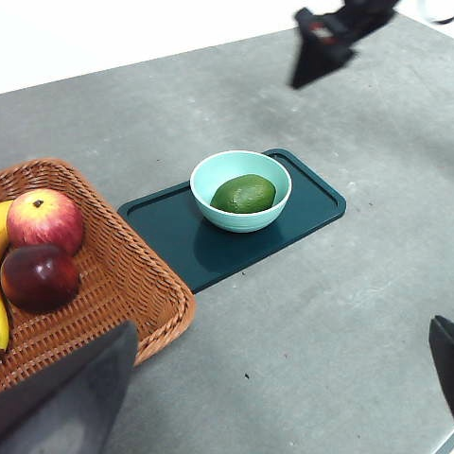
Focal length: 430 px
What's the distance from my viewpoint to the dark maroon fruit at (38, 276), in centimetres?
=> Around 38.5 centimetres.
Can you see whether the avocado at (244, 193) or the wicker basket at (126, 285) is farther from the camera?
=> The avocado.
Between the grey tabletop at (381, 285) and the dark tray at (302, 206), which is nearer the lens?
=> The grey tabletop.
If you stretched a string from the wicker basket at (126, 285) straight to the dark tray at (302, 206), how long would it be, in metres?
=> Around 0.244 metres.
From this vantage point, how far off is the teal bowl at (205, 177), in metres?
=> Around 0.529 metres.
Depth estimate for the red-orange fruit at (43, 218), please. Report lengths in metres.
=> Around 0.417 metres.
